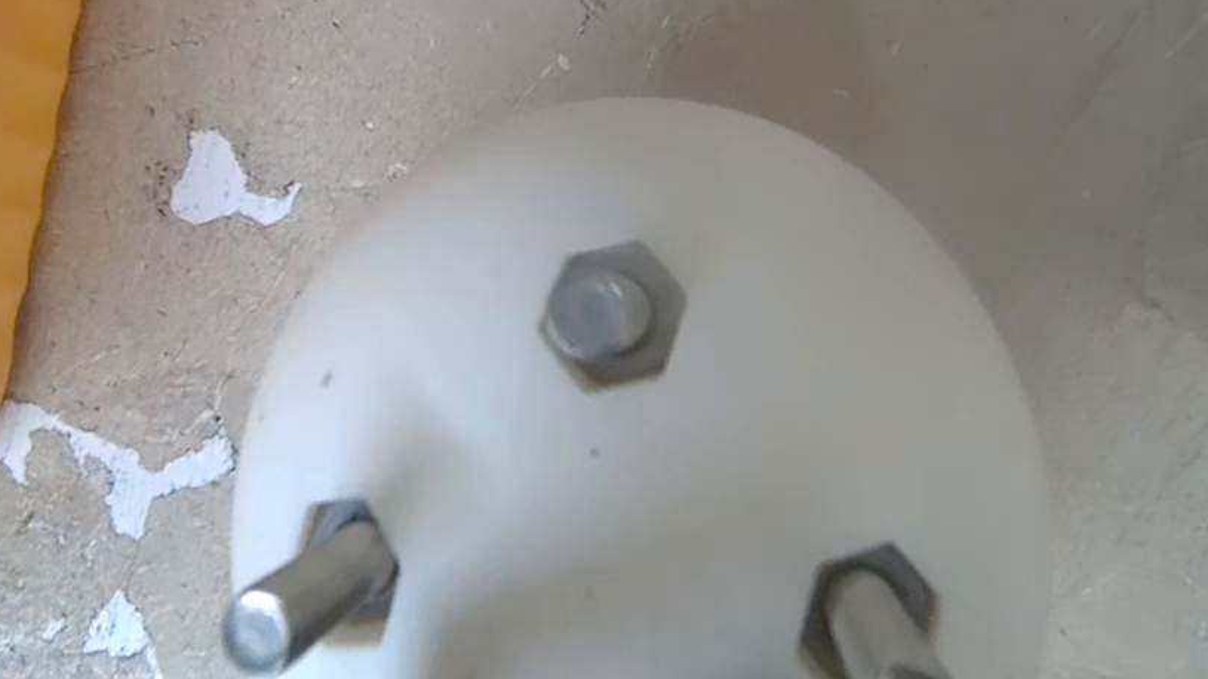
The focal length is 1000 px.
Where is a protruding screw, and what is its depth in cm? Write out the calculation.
Location: (340, 572)
Edge pixels: (228, 652), (381, 535)
Size in pixels = √((381 - 228)² + (652 - 535)²) = 193 px
True size ≈ 1.9 cm
Distance from the camera = focal length · true size / size in pixels = 1000 · 1.9 / 193 = 9.8 cm
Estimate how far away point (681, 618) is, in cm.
10.0
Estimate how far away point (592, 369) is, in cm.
10.7
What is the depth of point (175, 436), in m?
0.23
